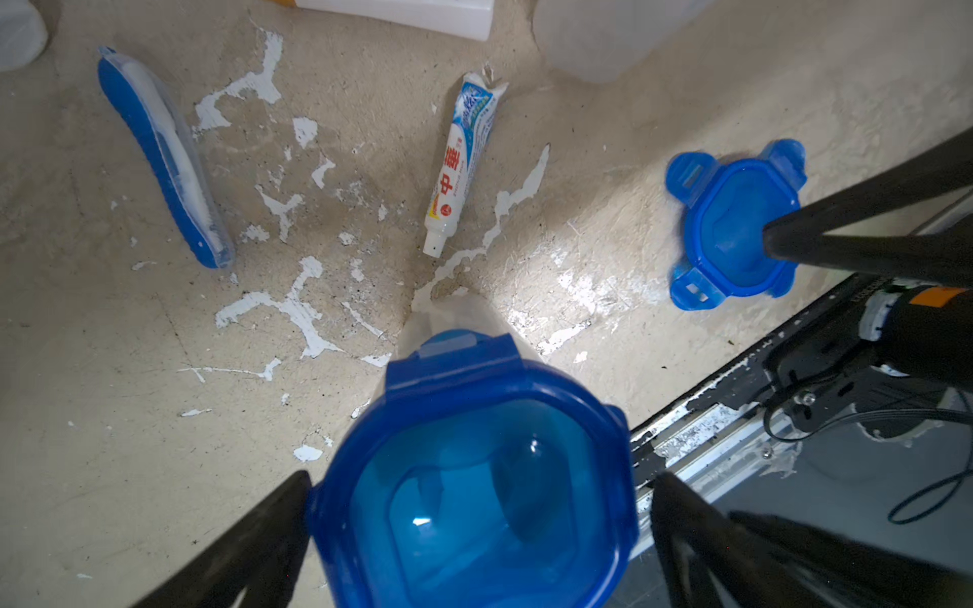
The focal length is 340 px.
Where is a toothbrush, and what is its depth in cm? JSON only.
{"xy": [163, 157], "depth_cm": 17.6}
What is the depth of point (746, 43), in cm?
22.0
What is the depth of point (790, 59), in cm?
22.6
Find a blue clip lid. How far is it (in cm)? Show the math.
Location: (478, 473)
Opposite edges: (328, 468), (631, 468)
Span in pixels = 631 - 328 = 303 px
Actual span: about 7.3 cm
Depth = focal length * actual span / span in pixels = 340 * 7.3 / 303 = 8.2 cm
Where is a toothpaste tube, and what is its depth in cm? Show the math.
Location: (459, 168)
Opposite edges: (424, 253), (490, 70)
Span in pixels = sqrt((490 - 424)^2 + (253 - 70)^2) = 195 px
Actual span: about 10.9 cm
Depth = focal length * actual span / span in pixels = 340 * 10.9 / 195 = 19.0 cm
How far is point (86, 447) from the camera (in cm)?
21.1
